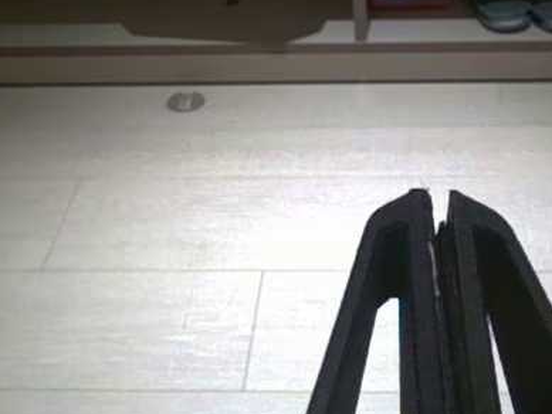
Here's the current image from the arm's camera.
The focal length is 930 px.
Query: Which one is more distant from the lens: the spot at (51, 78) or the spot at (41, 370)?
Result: the spot at (51, 78)
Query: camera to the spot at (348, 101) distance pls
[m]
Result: 1.46 m
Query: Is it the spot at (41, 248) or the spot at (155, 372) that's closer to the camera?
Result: the spot at (155, 372)
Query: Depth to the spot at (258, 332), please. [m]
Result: 1.09 m
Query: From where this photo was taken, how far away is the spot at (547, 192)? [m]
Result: 1.24 m
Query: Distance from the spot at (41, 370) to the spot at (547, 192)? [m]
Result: 0.69 m
